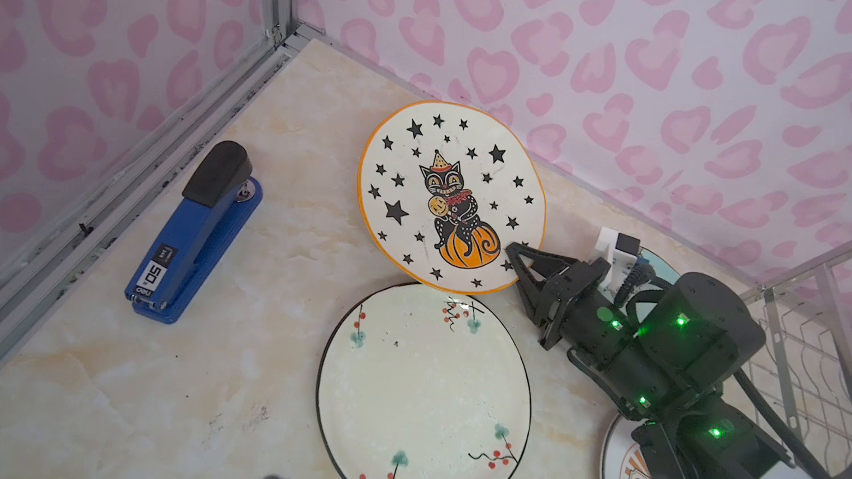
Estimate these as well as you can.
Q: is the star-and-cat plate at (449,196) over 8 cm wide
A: yes
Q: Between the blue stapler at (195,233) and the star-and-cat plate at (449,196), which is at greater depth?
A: star-and-cat plate
